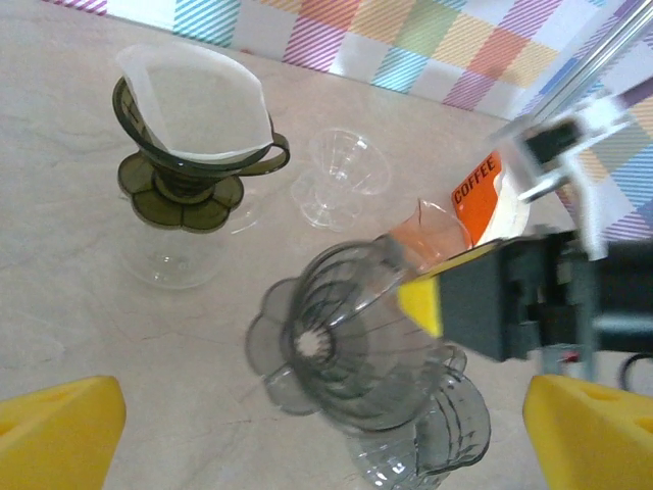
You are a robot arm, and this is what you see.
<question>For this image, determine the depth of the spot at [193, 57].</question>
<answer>Roughly 0.283 m.</answer>
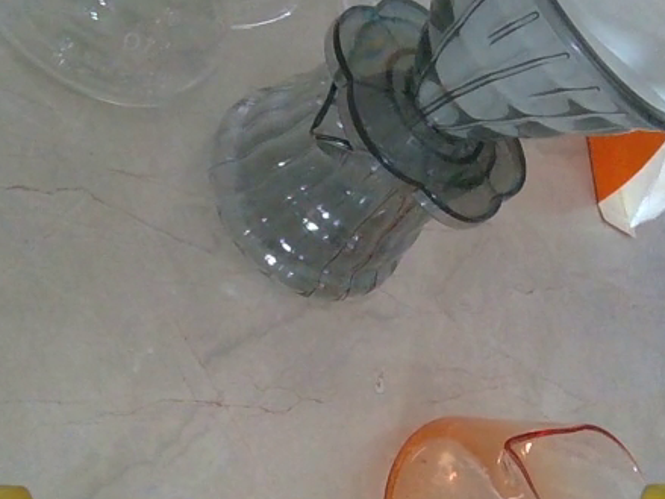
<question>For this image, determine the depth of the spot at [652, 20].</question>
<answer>Roughly 0.146 m.</answer>
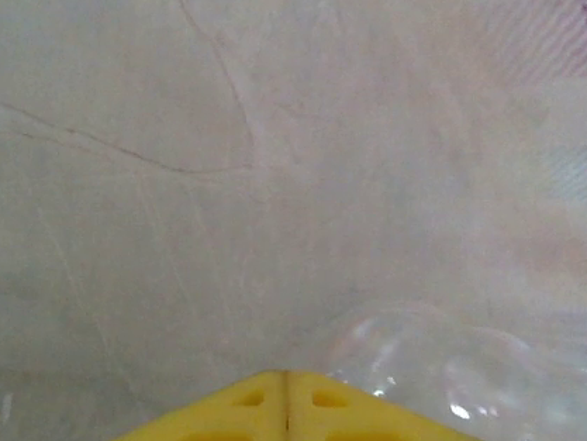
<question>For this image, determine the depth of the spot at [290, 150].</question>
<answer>Roughly 0.148 m.</answer>
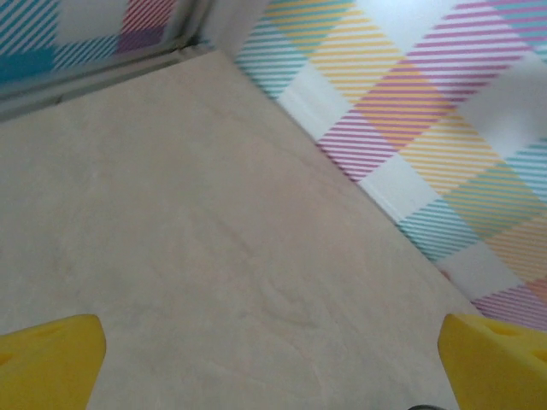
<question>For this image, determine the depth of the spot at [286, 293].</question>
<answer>Roughly 0.340 m.</answer>
